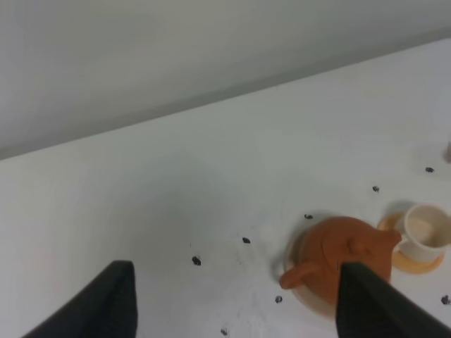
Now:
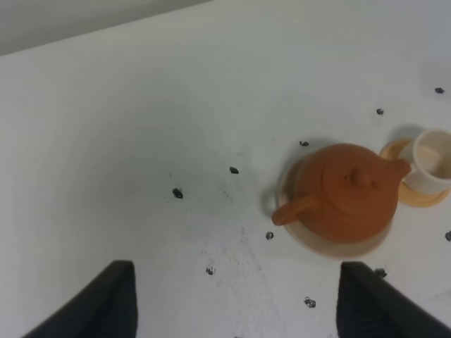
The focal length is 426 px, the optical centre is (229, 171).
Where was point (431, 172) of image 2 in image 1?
[423, 241]
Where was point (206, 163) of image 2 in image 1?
[221, 234]
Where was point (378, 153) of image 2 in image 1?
[376, 225]
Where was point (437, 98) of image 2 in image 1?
[428, 177]
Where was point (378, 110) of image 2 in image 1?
[374, 188]
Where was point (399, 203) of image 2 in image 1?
[397, 270]
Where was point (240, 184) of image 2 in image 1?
[252, 252]
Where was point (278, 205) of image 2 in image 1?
[285, 271]
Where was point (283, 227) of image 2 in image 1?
[291, 291]
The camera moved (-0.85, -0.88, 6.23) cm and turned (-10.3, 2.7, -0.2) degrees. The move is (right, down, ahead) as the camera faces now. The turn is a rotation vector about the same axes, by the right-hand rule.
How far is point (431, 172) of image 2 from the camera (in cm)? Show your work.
Match in image 1: (423, 241)
Lens distortion: small
Without the rotation = (423, 241) rotated by (10.3, -2.7, 0.2) degrees = (397, 164)
Shift in x = 397 - 431 = -34 px
Pixels from centre = 397 - 229 = 168 px
Depth = (focal length * move right - pixels from centre * move ahead) / shift = (426 * (-0.85) - 168 * 6.23) / (-34) = (-362.1 - 1046.64) / (-34) = -1408.74 / (-34) = 41.4 cm
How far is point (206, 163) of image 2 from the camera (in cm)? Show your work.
Match in image 1: (221, 234)
Lens distortion: small
Without the rotation = (221, 234) rotated by (10.3, -2.7, 0.2) degrees = (201, 157)
Shift in y = 157 - 163 = -6 px, too small to triangulate
Depth ≈ 42.0 cm
